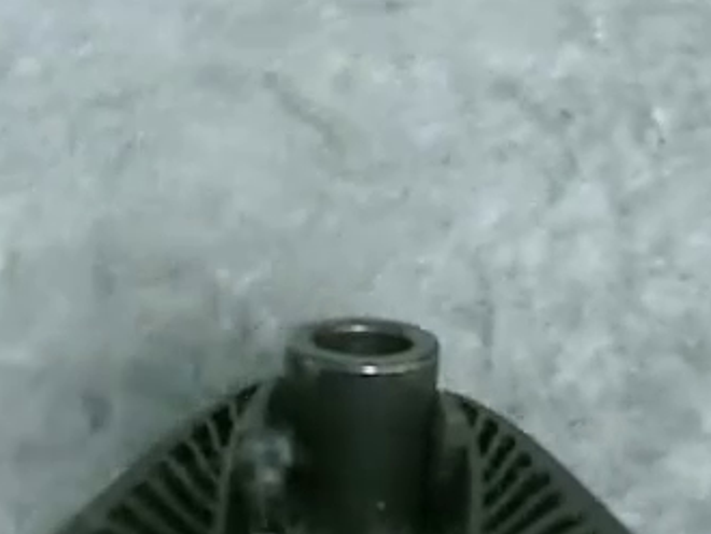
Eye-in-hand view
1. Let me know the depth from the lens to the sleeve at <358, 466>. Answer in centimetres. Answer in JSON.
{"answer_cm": 10.7}
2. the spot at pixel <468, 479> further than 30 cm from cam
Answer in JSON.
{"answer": false}
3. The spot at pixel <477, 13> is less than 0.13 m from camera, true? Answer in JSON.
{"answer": false}
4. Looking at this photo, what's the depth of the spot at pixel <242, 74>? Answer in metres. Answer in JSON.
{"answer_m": 0.215}
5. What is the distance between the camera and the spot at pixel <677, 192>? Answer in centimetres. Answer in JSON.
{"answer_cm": 16.2}
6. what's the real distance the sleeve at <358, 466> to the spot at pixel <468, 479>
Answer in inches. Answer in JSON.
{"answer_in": 0.5}
